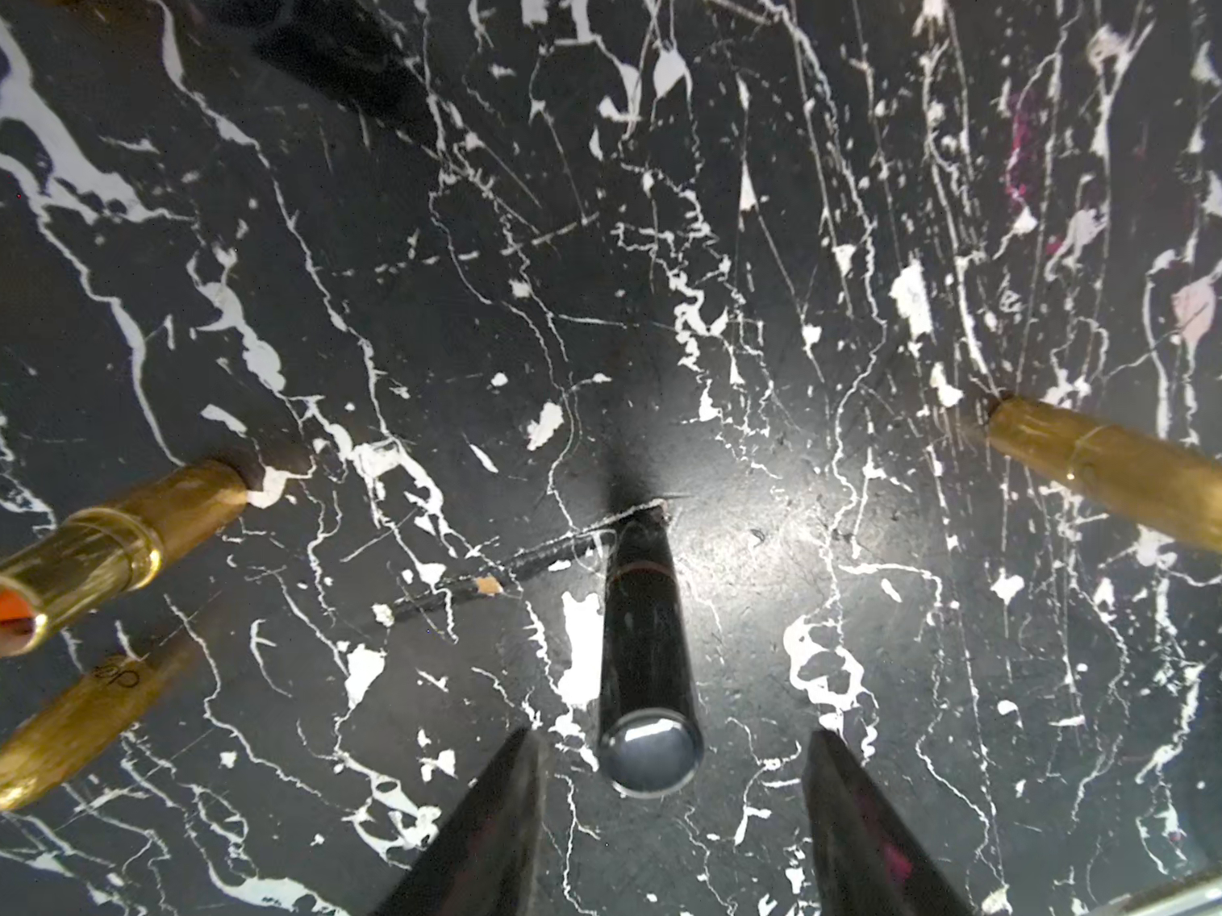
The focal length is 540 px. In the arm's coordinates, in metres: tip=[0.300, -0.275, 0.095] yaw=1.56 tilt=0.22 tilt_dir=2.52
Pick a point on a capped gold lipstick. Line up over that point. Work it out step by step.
Capped gold lipstick: at (1139, 477)
Spot straight below the gripper: (679, 748)
Gap right in the picture ≈ 0.109 m
Gap up in the picture ≈ 0.036 m
Picture right, in the arm's axes = (cos(yaw), sin(yaw)) = (cos(1.56), sin(1.56)) = (0.011, 1.000)
Picture up, in the arm's axes = (-sin(yaw), cos(yaw)) = (-1.000, 0.011)
Move = gap right × picture right + gap up × picture up = 0.109 × (0.011, 1.000) + 0.036 × (-1.000, 0.011) = (-0.035, 0.109) m
Target = tip + move = (0.300, -0.275) + (-0.035, 0.109) = (0.265, -0.166) m
Length of the move = √((-0.035)² + 0.109²) = 0.114 m
Lined up to begin with (within 0.02 m)? 0.114 ≥ 0.02, so no
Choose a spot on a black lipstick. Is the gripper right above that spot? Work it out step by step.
Black lipstick: at (648, 645)
Spot straight below the gripper: (679, 748)
Gap right in the picture ≈ -0.005 m
Gap up in the picture ≈ 0.008 m
Picture right, in the arm's axes = (cos(yaw), sin(yaw)) = (cos(1.56), sin(1.56)) = (0.011, 1.000)
Picture up, in the arm's axes = (-sin(yaw), cos(yaw)) = (-1.000, 0.011)
Move = gap right × picture right + gap up × picture up = -0.005 × (0.011, 1.000) + 0.008 × (-1.000, 0.011) = (-0.008, -0.005) m
Target = tip + move = (0.300, -0.275) + (-0.008, -0.005) = (0.292, -0.280) m
Length of the move = √((-0.008)² + (-0.005)²) = 0.009 m
Lined up (within 0.02 m)? 0.009 < 0.02, so yes
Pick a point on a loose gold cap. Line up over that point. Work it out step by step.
Loose gold cap: at (76, 728)
Spot straight below the gripper: (679, 748)
Gap right in the picture ≈ -0.159 m
Gap up in the picture ≈ -0.033 m (measured in the arm's xy plane; from this camera angle, the point appears above the landing spot)
Picture right, in the arm's axes = (cos(yaw), sin(yaw)) = (cos(1.56), sin(1.56)) = (0.011, 1.000)
Picture up, in the arm's axes = (-sin(yaw), cos(yaw)) = (-1.000, 0.011)
Move = gap right × picture right + gap up × picture up = -0.159 × (0.011, 1.000) + (-0.033) × (-1.000, 0.011) = (0.031, -0.159) m
Target = tip + move = (0.300, -0.275) + (0.031, -0.159) = (0.331, -0.434) m
Length of the move = √(0.031² + (-0.159)²) = 0.162 m
Lined up to begin with (within 0.02 m)? 0.162 ≥ 0.02, so no
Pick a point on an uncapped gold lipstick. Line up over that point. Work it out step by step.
Uncapped gold lipstick: at (76, 561)
Spot straight below the gripper: (679, 748)
Gap right in the picture ≈ -0.120 m
Gap up in the picture ≈ 0.025 m
Picture right, in the arm's axes = (cos(yaw), sin(yaw)) = (cos(1.56), sin(1.56)) = (0.011, 1.000)
Picture up, in the arm's axes = (-sin(yaw), cos(yaw)) = (-1.000, 0.011)
Move = gap right × picture right + gap up × picture up = -0.120 × (0.011, 1.000) + 0.025 × (-1.000, 0.011) = (-0.026, -0.120) m
Target = tip + move = (0.300, -0.275) + (-0.026, -0.120) = (0.274, -0.395) m
Length of the move = √((-0.026)² + (-0.120)²) = 0.123 m
Lined up to begin with (within 0.02 m)? 0.123 ≥ 0.02, so no
